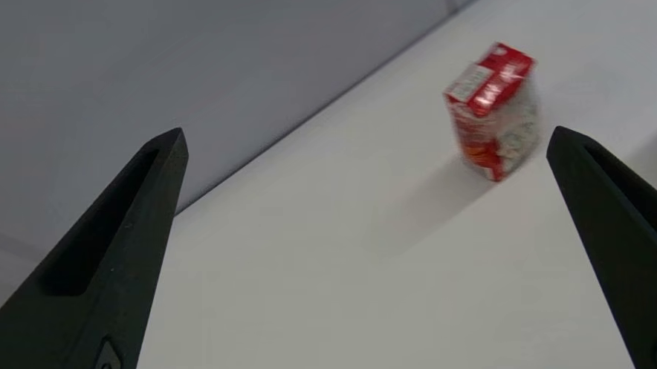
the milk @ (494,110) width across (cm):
6.4
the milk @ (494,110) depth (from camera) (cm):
27.8
